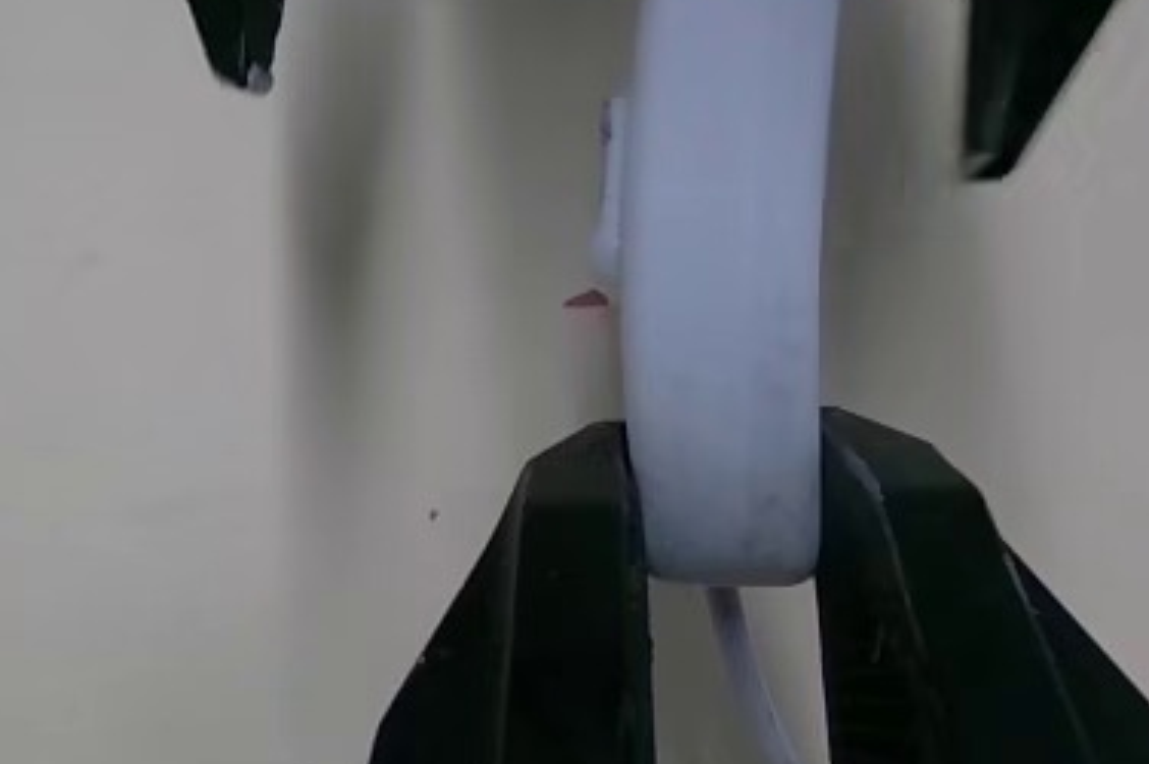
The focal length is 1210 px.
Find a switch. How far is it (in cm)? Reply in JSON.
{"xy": [722, 285], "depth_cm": 8.1}
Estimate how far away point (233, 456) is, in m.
0.14
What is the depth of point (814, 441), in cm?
8.3
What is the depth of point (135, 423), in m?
0.14
